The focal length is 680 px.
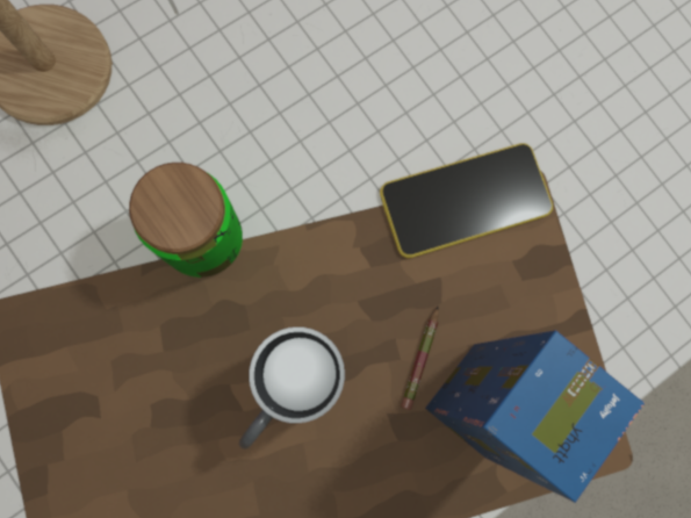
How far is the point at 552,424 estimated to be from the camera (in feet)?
1.303

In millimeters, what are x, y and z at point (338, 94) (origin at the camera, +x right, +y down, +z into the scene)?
(-6, -156, 649)

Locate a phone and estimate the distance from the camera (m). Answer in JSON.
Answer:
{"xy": [465, 200], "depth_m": 0.629}

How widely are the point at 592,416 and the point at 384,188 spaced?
0.981ft

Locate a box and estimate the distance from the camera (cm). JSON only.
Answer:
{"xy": [537, 409], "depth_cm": 39.8}

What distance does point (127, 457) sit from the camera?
0.587m

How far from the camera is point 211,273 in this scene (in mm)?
599

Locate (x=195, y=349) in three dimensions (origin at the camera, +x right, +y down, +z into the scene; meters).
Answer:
(-0.131, 0.079, 0.604)

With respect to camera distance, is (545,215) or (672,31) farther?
(672,31)

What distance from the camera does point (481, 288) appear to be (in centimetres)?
62.5

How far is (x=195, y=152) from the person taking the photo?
0.633 meters

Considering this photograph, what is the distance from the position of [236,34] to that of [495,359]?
1.282 feet

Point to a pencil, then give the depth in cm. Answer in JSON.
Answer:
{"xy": [420, 361], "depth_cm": 60.2}

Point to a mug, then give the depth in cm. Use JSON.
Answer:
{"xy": [293, 379], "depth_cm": 60.0}

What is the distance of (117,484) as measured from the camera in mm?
583

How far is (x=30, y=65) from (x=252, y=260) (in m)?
0.263

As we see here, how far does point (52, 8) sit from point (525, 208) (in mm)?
469

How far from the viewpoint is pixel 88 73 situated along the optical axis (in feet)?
2.054

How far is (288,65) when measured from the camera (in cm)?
65.1
